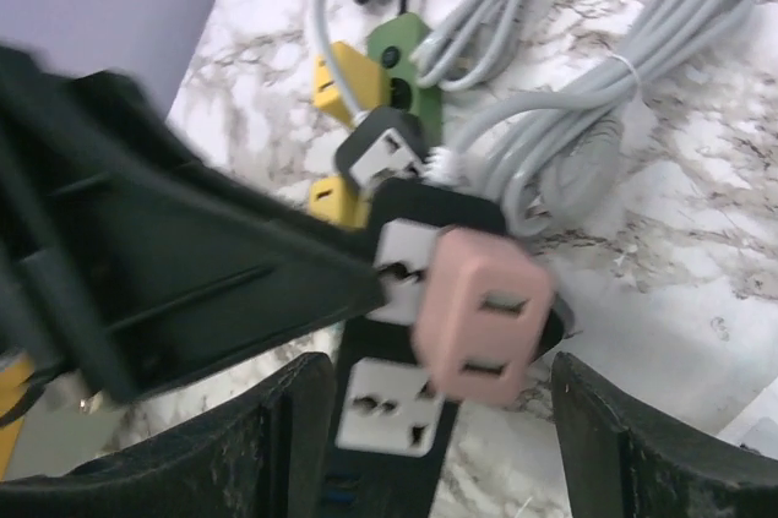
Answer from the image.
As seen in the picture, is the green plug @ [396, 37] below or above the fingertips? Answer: above
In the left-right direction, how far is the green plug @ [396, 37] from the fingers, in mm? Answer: left by 37 mm
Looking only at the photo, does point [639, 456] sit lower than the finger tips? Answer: yes
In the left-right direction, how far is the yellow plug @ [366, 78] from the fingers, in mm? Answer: left by 52 mm
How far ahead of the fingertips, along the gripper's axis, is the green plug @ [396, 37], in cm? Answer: 28.9 cm
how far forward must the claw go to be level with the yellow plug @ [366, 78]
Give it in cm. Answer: 23.6 cm
